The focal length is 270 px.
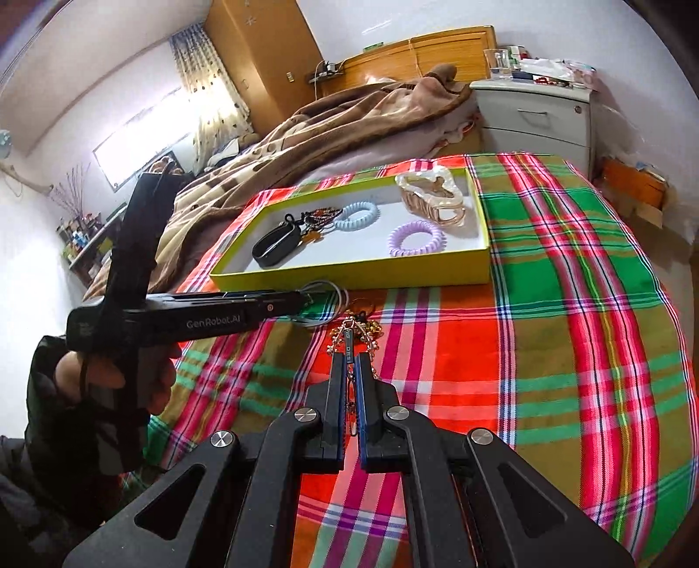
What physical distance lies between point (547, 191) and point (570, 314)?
174 millimetres

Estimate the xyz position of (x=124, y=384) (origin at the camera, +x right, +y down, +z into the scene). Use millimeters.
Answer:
(-144, 58, 121)

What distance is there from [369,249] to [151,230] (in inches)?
7.52

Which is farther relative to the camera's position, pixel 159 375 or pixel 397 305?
pixel 397 305

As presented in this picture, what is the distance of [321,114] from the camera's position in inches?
45.71

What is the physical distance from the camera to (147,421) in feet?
0.44

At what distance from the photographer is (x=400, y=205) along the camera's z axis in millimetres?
299

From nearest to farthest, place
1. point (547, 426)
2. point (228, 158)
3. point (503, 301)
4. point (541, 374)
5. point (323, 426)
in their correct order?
point (323, 426) → point (547, 426) → point (541, 374) → point (503, 301) → point (228, 158)

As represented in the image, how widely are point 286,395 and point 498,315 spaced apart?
15.8cm

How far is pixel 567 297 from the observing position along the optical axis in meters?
0.15

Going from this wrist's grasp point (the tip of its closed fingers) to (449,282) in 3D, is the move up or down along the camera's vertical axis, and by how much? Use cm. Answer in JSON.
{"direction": "up", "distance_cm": 4.5}

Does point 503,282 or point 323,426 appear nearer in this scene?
point 323,426

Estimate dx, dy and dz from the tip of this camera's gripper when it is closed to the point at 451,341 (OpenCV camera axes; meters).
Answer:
(0.067, -0.006, 0.035)

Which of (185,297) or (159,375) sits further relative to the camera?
(185,297)

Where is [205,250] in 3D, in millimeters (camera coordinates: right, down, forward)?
(-331, -100, 560)

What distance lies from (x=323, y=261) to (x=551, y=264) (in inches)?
8.38

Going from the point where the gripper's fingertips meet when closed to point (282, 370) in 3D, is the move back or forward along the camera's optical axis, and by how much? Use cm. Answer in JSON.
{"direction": "forward", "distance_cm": 6.4}

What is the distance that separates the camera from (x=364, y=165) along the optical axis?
23.80 inches

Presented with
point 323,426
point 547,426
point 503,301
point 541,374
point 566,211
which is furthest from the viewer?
point 566,211

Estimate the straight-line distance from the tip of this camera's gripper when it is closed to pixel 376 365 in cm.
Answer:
4.8

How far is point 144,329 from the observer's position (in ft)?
0.36

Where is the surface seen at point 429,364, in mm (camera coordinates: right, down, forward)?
(51, 44, 160)

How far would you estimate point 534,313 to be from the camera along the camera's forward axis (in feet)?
0.50

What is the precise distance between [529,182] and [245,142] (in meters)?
2.51

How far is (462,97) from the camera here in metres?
0.64

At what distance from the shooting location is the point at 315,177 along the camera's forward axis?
590 millimetres

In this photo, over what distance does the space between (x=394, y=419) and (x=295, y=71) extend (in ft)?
7.55
